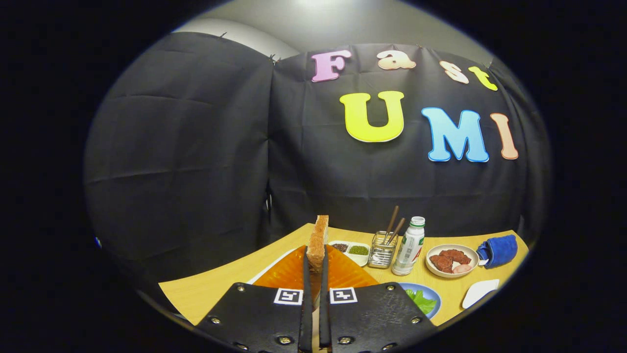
The point at column 337, row 117 is at a depth of 0.745 metres.
In camera coordinates, the point at column 273, row 171 has a depth of 0.954 metres.
The extra depth of the point at column 363, row 81 over the point at column 259, row 260 is 0.200 metres.
As the crow flies, the point at column 352, row 88 to the point at column 363, row 81 is 0.082 metres.
Checking the point at column 436, row 198 against the point at column 352, row 88, the one with less depth is the point at column 436, row 198.
